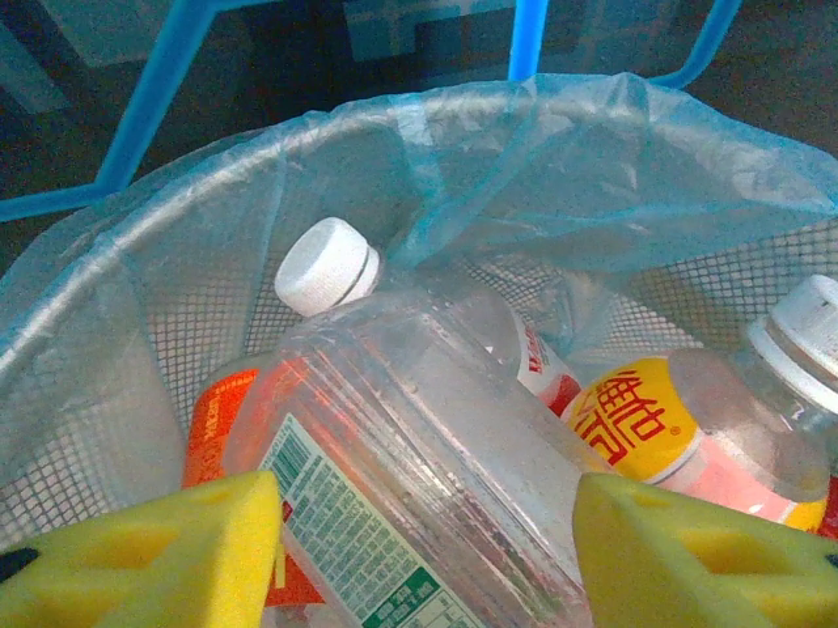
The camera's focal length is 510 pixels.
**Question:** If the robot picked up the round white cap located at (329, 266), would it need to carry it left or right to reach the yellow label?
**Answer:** right

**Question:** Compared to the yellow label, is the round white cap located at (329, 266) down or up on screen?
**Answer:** up

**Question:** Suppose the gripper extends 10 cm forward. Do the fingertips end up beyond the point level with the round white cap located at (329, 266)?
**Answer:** Yes

